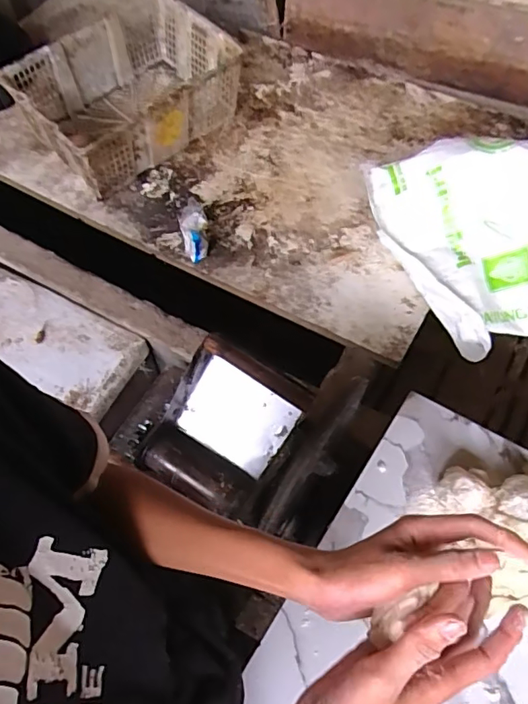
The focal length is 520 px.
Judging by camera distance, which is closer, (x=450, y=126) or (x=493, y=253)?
(x=493, y=253)

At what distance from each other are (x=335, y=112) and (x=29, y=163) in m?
0.730

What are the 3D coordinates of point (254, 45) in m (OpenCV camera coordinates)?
(-0.029, -0.800, 1.462)

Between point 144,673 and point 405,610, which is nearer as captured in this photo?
point 405,610

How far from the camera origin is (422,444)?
2.371 feet

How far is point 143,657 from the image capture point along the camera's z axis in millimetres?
379

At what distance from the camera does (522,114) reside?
137.2 cm

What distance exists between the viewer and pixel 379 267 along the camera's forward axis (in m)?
1.125

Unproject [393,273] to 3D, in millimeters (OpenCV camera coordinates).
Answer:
(265, -157, 1112)

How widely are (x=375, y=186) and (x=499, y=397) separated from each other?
524 millimetres

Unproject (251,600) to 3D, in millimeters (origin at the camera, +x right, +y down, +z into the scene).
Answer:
(-26, 534, 1068)

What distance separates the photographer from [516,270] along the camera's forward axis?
3.377ft

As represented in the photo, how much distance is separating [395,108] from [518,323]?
2.172ft

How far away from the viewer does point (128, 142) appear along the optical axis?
44.80 inches

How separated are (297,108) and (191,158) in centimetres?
30.4

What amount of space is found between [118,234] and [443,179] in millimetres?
678

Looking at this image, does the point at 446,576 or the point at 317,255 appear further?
the point at 317,255

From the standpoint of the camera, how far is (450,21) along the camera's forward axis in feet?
4.402

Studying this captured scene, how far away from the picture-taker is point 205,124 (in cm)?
129.2

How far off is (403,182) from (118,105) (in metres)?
0.747

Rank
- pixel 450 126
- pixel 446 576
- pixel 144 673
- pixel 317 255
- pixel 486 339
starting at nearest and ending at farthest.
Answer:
pixel 446 576, pixel 144 673, pixel 486 339, pixel 317 255, pixel 450 126

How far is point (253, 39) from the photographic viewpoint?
146.2 centimetres

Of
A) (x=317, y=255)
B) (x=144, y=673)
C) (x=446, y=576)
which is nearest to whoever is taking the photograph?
(x=446, y=576)
